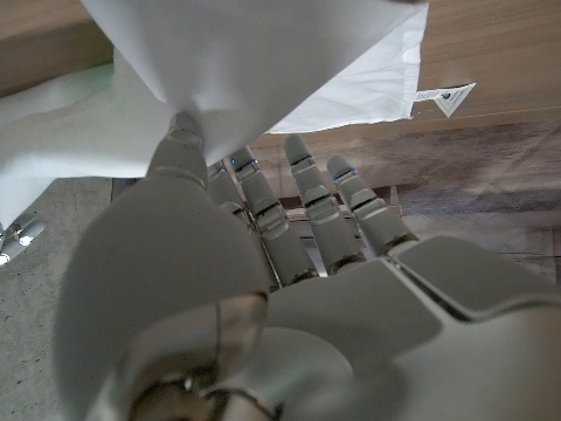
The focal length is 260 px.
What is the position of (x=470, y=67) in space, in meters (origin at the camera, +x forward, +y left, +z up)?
(0.261, -0.176, 0.122)

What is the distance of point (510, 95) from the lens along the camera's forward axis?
14.62 inches

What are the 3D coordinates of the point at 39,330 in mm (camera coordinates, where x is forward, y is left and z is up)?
(716, 724, -330)

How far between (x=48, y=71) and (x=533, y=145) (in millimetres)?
853

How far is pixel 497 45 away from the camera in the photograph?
219 millimetres

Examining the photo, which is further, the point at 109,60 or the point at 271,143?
the point at 271,143

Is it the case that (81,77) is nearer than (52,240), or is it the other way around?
(81,77)

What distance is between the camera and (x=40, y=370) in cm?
71.9

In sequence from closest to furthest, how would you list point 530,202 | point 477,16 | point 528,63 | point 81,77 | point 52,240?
point 477,16
point 81,77
point 528,63
point 530,202
point 52,240

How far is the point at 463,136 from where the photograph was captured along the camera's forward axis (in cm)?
65.9

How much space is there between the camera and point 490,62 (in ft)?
0.829

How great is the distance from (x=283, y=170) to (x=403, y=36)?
0.610 m

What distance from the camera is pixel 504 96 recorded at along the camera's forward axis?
375 millimetres

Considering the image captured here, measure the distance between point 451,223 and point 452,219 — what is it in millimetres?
11

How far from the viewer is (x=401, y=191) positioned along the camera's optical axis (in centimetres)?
68.8

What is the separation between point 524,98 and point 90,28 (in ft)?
1.699

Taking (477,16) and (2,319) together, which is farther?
(2,319)

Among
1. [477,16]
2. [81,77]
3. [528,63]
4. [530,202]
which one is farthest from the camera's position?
[530,202]

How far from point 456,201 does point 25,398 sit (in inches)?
49.64

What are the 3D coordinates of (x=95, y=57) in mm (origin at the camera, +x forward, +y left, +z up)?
(183, 136, 103)

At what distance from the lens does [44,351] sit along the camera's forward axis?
73.1 cm

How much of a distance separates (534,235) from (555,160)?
0.153m

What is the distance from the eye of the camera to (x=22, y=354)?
678 mm
